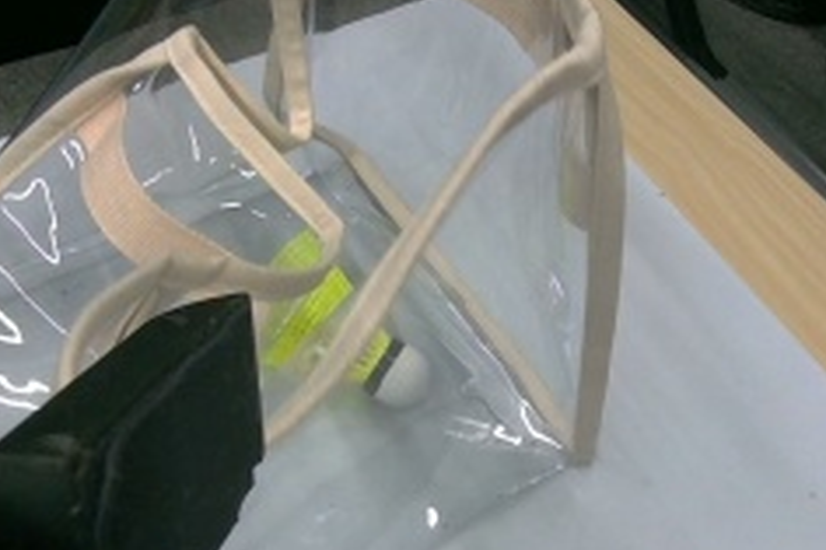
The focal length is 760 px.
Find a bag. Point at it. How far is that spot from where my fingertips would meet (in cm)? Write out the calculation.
Where the fingertips would meet: pixel (569, 330), depth ≈ 11.2 cm
Bag: pixel (358, 173), depth ≈ 39.7 cm
Ahead = object depth − fingertip depth = 39.7 − 11.2 = 28.5 cm
Right of the fingertips ≈ -8.7 cm
Down from the fingertips ≈ -6.5 cm
Distance = √(ahead² + right² + down²) = √(28.5² + (-8.7)² + (-6.5)²) = 30.5 cm
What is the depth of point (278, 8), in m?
0.292
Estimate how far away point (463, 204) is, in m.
0.393
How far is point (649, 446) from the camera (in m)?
0.337
